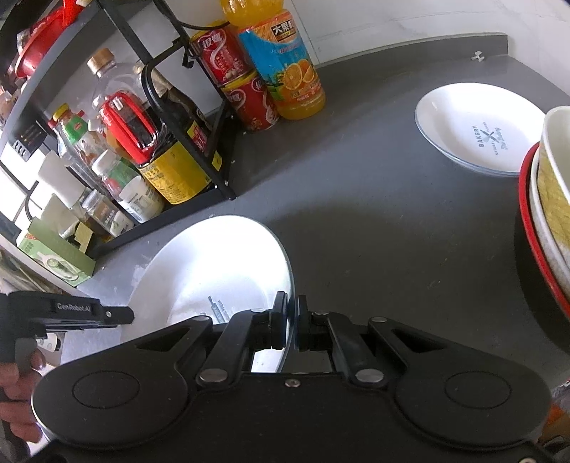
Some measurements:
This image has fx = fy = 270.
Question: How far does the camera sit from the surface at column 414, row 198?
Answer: That's 22.8 centimeters.

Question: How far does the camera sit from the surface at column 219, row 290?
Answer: That's 21.4 centimeters.

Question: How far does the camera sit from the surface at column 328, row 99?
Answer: That's 38.7 centimeters.

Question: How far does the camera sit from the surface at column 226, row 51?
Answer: That's 30.4 centimeters.

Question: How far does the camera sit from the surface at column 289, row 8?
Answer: That's 30.0 centimeters.

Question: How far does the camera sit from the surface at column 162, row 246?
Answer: That's 34.1 centimeters.

